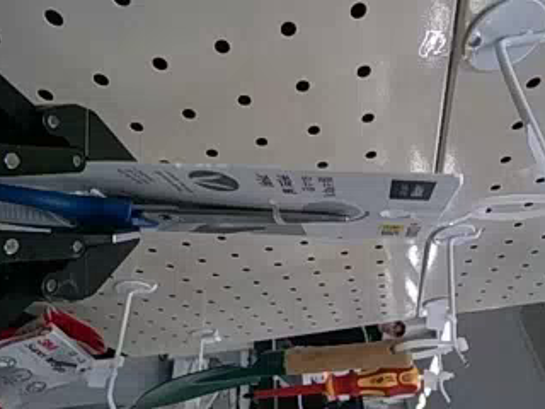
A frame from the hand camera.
Operator: Identify whichever of pixel (477, 385) and pixel (533, 174) lies farther from the camera.
Robot: pixel (477, 385)
Operator: What's the distance from my viewpoint to pixel (537, 183)?
Robot: 24.1 cm
Operator: Estimate the camera's range to pixel (477, 382).
Robot: 232.9 cm
Operator: If I'm looking through this camera, how far away is pixel (309, 138)?
Robot: 20.2 cm
Operator: camera to pixel (169, 322) distance pls
Robot: 43.1 cm
Operator: What depth would a depth sensor at the camera report for pixel (286, 319)?
Robot: 44.4 cm
